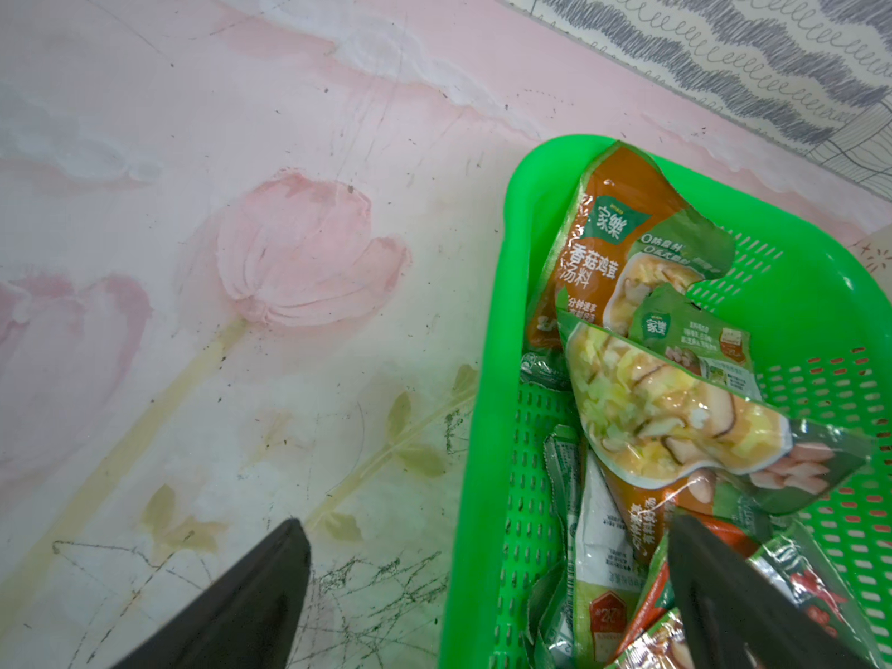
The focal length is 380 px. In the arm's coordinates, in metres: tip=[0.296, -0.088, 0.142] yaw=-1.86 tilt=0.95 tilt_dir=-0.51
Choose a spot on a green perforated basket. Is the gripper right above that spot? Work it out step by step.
Green perforated basket: pixel (832, 352)
Going straight down, the gripper lands at: (463, 534)
Gap right in the image ≈ 0.260 m
Gap up in the image ≈ 0.098 m
Image right, in the arm's axes = (cos(yaw), sin(yaw)) = (cos(-1.86), sin(-1.86)) = (-0.285, -0.958)
Image up, in the arm's axes = (-sin(yaw), cos(yaw)) = (0.958, -0.285)
Move = gap right × image right + gap up × image up = 0.260 × (-0.285, -0.958) + 0.098 × (0.958, -0.285) = (0.020, -0.277) m
Target = tip + move = (0.296, -0.088) + (0.020, -0.277) = (0.316, -0.365) m
Length of the move = √(0.020² + (-0.277)²) = 0.278 m
Lined up (within 0.02 m)? 0.278 ≥ 0.02, so no
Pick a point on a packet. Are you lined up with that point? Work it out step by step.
Packet: pixel (668, 426)
Going straight down, the gripper lands at: (463, 534)
Gap right in the image ≈ 0.100 m
Gap up in the image ≈ 0.040 m
Image right, in the arm's axes = (cos(yaw), sin(yaw)) = (cos(-1.86), sin(-1.86)) = (-0.285, -0.958)
Image up, in the arm's axes = (-sin(yaw), cos(yaw)) = (0.958, -0.285)
Move = gap right × image right + gap up × image up = 0.100 × (-0.285, -0.958) + 0.040 × (0.958, -0.285) = (0.010, -0.107) m
Target = tip + move = (0.296, -0.088) + (0.010, -0.107) = (0.306, -0.195) m
Length of the move = √(0.010² + (-0.107)²) = 0.107 m
Lined up (within 0.02 m)? 0.107 ≥ 0.02, so no
